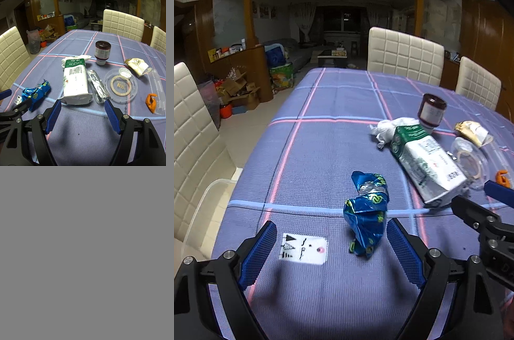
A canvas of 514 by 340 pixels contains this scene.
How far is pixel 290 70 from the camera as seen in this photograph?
2137 mm

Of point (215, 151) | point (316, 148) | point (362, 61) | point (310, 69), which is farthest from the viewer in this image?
point (362, 61)

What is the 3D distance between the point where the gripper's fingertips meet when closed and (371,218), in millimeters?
34

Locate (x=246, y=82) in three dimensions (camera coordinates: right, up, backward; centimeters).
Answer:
(-129.8, 123.4, -166.7)

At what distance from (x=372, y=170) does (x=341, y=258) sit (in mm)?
107

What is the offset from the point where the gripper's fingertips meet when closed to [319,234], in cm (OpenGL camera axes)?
(-1.2, -1.8, -1.0)

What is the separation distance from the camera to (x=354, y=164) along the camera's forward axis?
7.82 inches

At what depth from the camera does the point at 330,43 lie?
14.611 ft

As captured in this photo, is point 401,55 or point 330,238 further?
point 401,55

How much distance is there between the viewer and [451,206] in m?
0.119

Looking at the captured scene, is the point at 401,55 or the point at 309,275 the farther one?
the point at 401,55

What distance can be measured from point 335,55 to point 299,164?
10.786 ft

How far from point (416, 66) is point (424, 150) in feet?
2.368

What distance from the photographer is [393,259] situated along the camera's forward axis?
12.5cm

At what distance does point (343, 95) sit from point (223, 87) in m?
2.131

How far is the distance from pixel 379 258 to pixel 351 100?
11.65 inches

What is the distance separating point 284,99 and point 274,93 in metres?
0.342

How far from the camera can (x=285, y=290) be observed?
9.9cm

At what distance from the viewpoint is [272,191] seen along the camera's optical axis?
0.165m

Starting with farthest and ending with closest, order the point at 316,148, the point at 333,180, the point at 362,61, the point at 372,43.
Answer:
1. the point at 362,61
2. the point at 372,43
3. the point at 316,148
4. the point at 333,180

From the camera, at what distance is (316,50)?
3.618m

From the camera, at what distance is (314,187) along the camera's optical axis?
172 mm

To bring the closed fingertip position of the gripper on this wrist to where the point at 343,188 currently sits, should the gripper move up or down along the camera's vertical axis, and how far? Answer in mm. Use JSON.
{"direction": "up", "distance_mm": 21}

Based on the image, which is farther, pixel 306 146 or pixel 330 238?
pixel 306 146

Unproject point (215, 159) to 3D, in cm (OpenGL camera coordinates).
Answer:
(-45.1, 4.3, -43.2)

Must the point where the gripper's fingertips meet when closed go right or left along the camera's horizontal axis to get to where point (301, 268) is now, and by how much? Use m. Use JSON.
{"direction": "left", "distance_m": 0.025}

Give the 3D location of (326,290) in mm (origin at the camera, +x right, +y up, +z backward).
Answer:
(-12, -99, -104)
